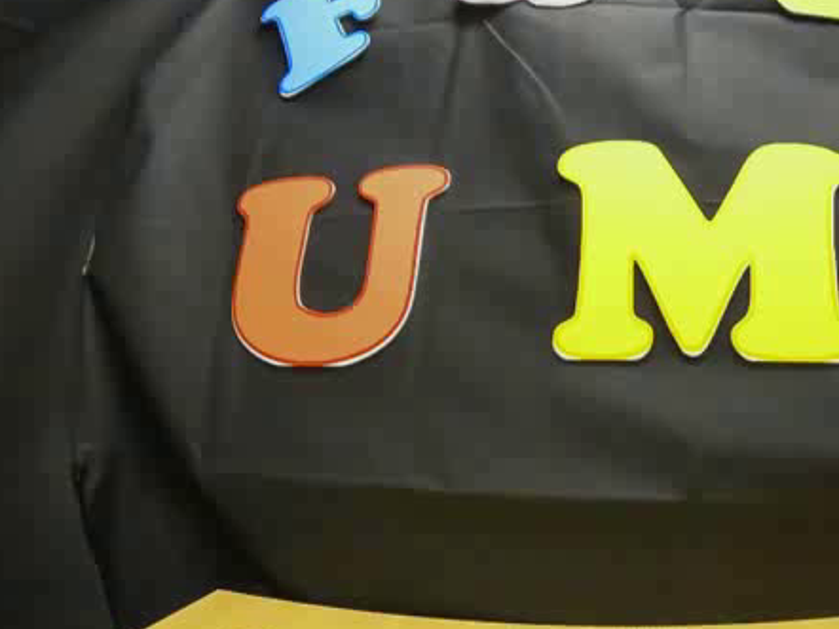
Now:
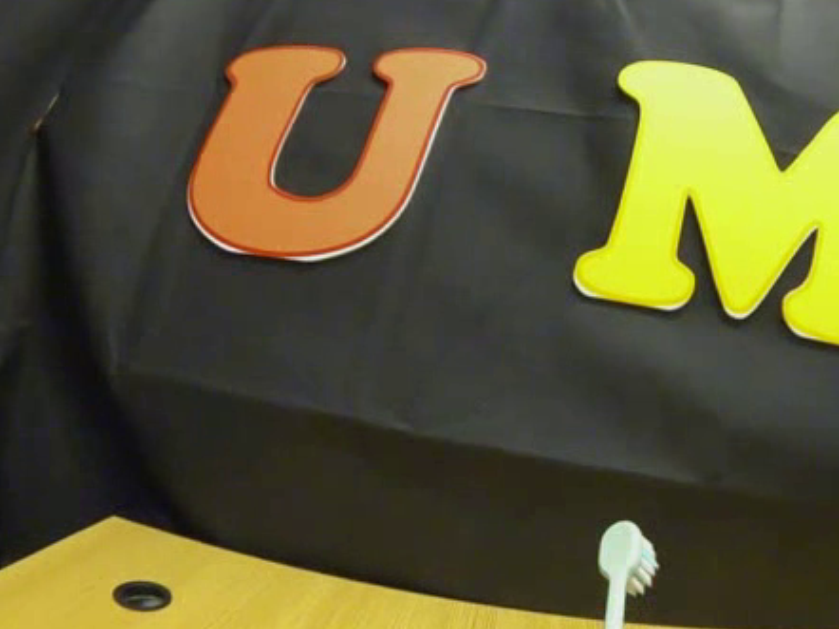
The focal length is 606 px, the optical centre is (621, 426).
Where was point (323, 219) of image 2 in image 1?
[347, 329]
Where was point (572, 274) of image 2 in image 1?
[551, 343]
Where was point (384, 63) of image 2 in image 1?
[366, 185]
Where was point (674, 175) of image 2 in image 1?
[619, 244]
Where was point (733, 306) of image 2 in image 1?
[689, 347]
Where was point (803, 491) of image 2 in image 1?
[785, 493]
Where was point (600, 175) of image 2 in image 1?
[559, 255]
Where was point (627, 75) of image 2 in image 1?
[564, 162]
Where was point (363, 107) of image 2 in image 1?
[358, 227]
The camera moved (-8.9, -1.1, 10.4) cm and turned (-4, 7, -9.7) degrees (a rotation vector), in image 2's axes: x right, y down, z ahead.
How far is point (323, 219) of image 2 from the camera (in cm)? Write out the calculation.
Match in image 1: (347, 329)
Lens distortion: too large to triangulate
Estimated depth ≈ 50.2 cm
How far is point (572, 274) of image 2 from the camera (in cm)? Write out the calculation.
Match in image 1: (551, 343)
Lens distortion: too large to triangulate
Estimated depth ≈ 53.7 cm
